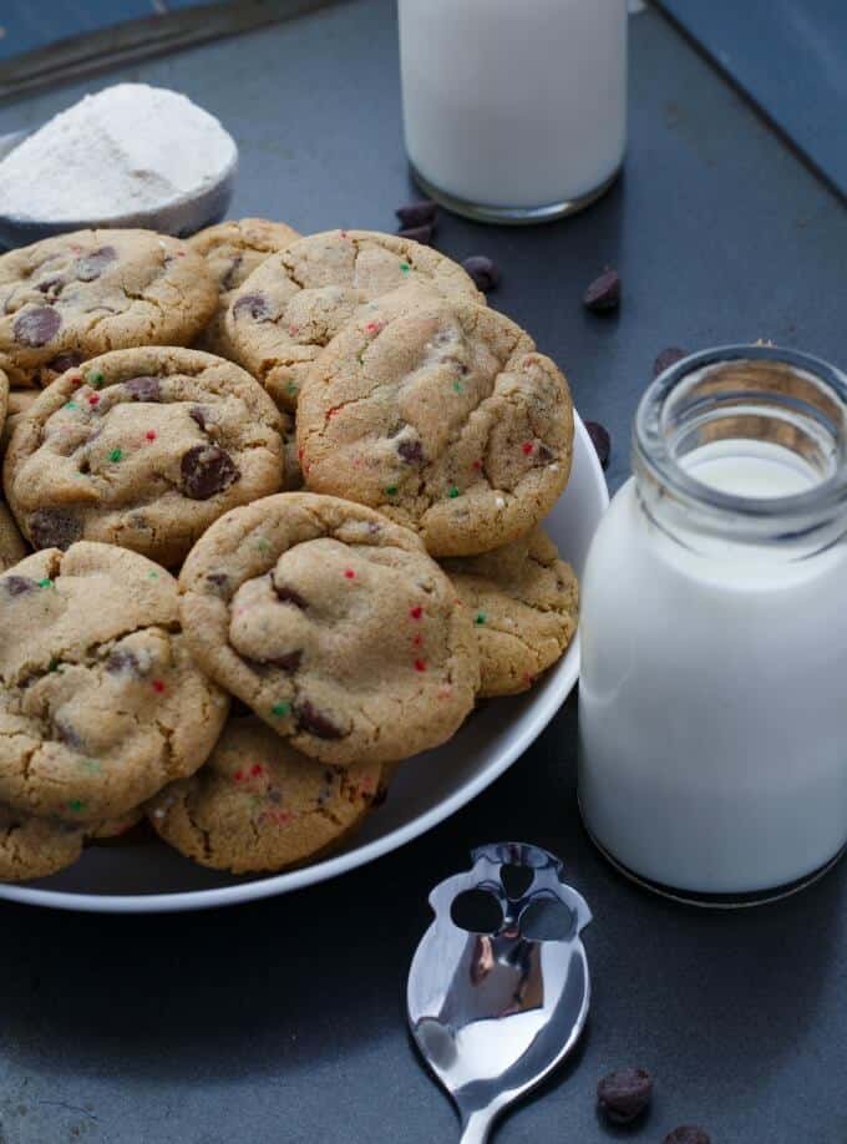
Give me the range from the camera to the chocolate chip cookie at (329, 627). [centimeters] Around 49.2 cm.
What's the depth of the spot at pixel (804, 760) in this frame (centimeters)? Around 47.8 cm.
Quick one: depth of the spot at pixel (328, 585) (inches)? Around 19.4 in.
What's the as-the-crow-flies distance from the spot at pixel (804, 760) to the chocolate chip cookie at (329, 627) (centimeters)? Around 10.4 cm.
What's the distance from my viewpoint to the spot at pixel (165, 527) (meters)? Around 0.523 m.
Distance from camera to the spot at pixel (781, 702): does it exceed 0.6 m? No.
